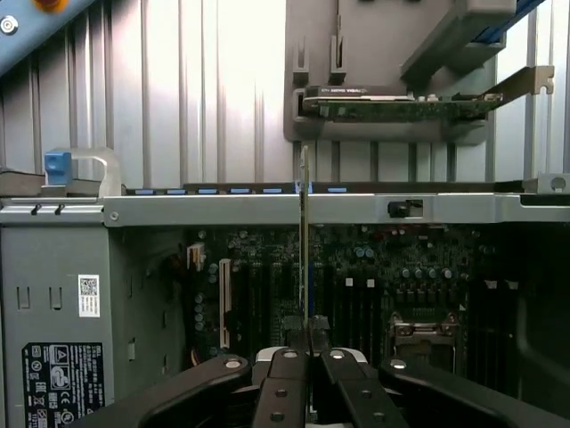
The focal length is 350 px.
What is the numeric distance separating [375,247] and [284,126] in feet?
0.50

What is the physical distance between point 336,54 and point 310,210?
209mm

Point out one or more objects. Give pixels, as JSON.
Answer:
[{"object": "ram", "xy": [305, 232]}]

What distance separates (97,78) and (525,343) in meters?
0.51

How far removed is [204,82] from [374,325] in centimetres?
30.2

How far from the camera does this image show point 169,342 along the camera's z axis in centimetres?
31.1

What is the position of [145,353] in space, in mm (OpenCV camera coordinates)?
(-103, 100, 258)

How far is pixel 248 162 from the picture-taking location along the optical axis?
0.36m

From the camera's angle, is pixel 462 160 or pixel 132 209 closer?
pixel 132 209

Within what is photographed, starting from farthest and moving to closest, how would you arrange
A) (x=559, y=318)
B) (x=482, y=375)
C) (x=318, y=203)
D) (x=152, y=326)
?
(x=482, y=375), (x=559, y=318), (x=152, y=326), (x=318, y=203)

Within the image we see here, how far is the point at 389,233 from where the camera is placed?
0.34m

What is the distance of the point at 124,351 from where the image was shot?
8.88 inches

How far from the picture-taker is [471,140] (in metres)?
0.36

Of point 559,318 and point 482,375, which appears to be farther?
point 482,375

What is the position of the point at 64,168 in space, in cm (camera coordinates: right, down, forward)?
(-13.2, -3.0, 20.8)

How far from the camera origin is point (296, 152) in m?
0.36

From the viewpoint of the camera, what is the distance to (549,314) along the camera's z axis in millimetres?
308

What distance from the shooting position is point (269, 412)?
75 mm
